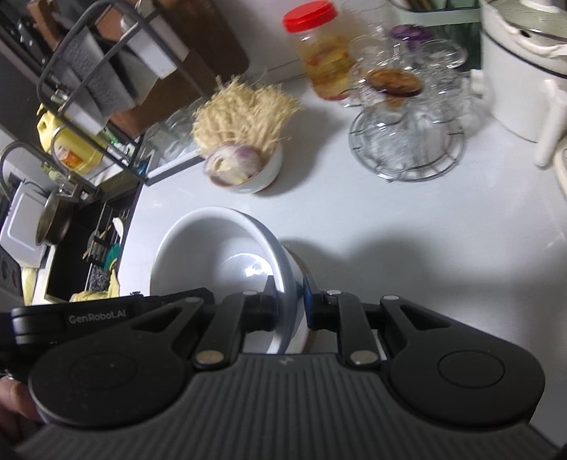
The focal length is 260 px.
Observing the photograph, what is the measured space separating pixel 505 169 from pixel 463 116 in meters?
0.104

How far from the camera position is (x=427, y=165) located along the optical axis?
0.962 feet

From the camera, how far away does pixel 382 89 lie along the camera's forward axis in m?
0.211

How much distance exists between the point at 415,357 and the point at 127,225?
0.640 metres

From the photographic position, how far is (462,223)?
9.96 inches

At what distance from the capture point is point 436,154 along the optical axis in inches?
11.56

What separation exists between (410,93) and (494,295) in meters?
0.221

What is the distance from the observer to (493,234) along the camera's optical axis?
0.230m

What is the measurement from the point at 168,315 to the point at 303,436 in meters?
0.061

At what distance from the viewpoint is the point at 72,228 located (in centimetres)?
83.5

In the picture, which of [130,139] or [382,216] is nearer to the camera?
[382,216]

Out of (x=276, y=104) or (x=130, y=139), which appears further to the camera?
(x=130, y=139)

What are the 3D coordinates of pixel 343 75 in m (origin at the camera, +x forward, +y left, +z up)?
(0.391, -0.094, 0.239)

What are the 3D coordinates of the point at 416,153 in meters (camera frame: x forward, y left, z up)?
(0.282, -0.154, 0.077)

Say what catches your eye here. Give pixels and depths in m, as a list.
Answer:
- dish rack [112,53]: 0.272 m

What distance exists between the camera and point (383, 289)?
264 millimetres

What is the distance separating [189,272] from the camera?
17.7cm
